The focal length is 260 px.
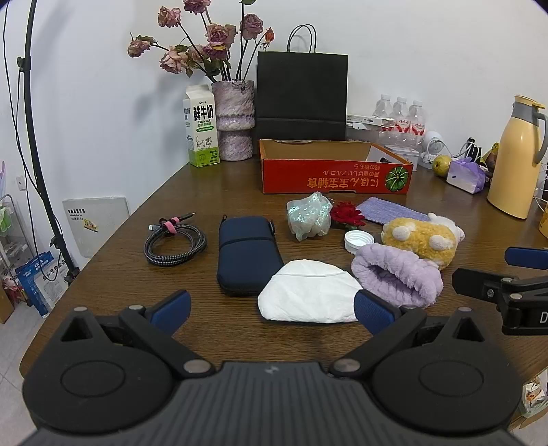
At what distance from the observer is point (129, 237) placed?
37.1 cm

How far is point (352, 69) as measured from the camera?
0.680m

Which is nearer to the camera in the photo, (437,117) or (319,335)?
(319,335)

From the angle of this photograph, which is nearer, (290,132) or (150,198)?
(150,198)

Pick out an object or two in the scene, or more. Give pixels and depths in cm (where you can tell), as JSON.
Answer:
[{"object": "black paper bag", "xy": [301, 99], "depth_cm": 64.7}, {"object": "navy pouch", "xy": [246, 253], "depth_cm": 28.7}, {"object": "coiled cable", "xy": [174, 241]}, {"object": "yellow-white plush sheep", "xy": [421, 238], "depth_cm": 27.4}, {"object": "yellow thermos", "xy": [513, 158]}, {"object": "white pouch", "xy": [309, 298], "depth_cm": 22.8}]

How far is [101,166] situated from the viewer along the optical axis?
2.898 feet

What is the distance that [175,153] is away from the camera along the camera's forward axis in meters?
0.853

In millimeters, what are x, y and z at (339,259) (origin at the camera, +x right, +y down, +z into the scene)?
(86, 39, 319)

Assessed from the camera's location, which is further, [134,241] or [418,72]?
[418,72]

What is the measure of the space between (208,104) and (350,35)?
0.510 metres

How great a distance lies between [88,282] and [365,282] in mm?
341

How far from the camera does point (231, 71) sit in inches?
27.50

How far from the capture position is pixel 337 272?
26.2 centimetres

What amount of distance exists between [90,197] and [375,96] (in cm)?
123.7

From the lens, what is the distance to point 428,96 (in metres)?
0.686

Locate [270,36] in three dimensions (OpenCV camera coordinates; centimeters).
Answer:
(-0.4, -44.9, 47.5)

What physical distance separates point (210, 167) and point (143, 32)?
60.6cm

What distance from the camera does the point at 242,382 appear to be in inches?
2.08
